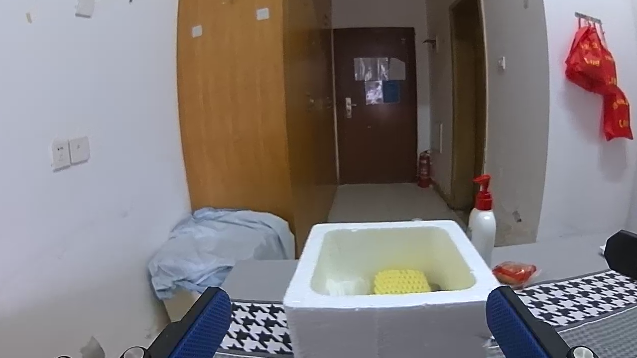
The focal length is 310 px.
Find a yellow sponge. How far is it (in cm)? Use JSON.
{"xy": [403, 281], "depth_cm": 36.1}
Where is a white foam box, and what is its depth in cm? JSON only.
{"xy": [385, 356], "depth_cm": 23.4}
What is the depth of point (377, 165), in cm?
397.0
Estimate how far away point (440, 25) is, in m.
2.89
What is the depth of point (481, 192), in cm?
44.7
